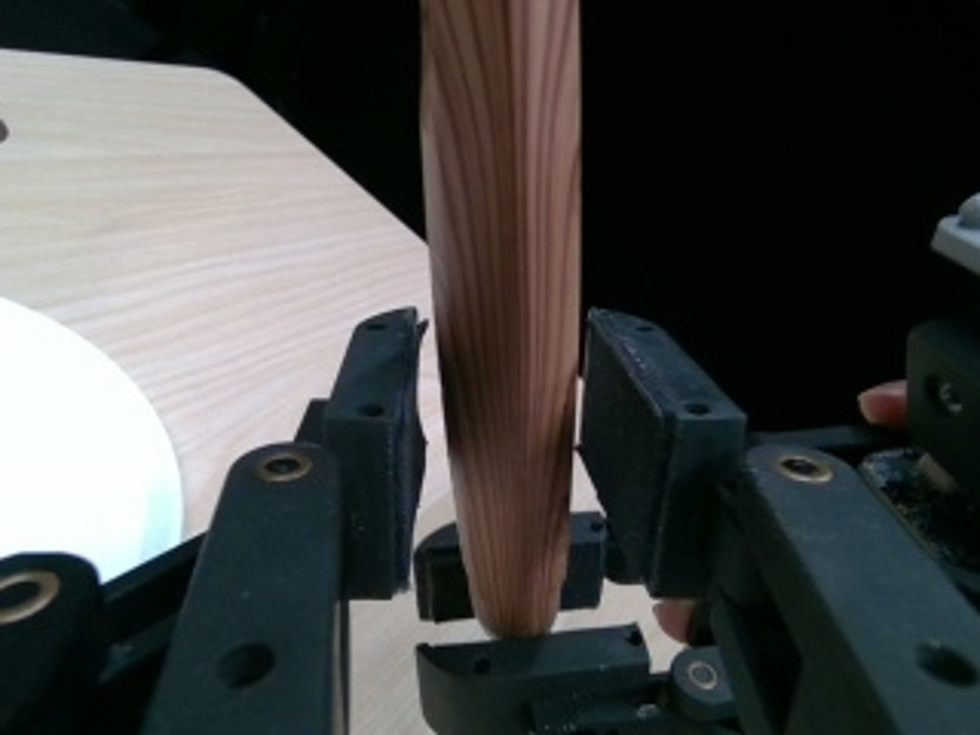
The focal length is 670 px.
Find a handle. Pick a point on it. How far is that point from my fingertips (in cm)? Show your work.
Where the fingertips would meet: at (518, 379), depth ≈ 11.2 cm
Handle: at (506, 307), depth ≈ 8.2 cm
Ahead = object depth - fingertip depth = 8.2 - 11.2 = -3.0 cm
Right of the fingertips ≈ -0.4 cm
Down from the fingertips ≈ -0.9 cm
Straight-line distance = sqrt(ahead^2 + right^2 + down^2) = sqrt((-3.0)^2 + (-0.4)^2 + (-0.9)^2) = 3.2 cm
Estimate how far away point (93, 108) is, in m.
0.43
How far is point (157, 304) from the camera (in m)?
0.33
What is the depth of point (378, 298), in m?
0.43
